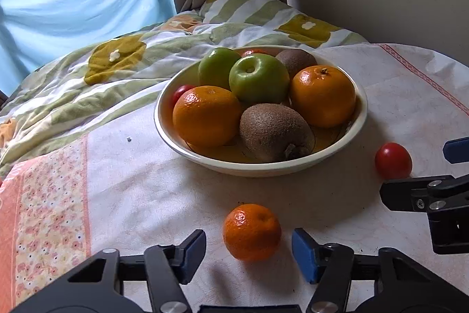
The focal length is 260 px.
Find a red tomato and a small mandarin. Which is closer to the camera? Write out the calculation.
Red tomato: at (393, 160), depth ≈ 18.0 cm
Small mandarin: at (252, 232), depth ≈ 13.7 cm
Compare the depths: 13.7 < 18.0
Answer: small mandarin
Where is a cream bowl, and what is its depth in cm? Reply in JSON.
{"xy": [171, 131], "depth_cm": 20.7}
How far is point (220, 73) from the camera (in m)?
0.237
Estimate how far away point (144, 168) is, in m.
0.224
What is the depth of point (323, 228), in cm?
17.5
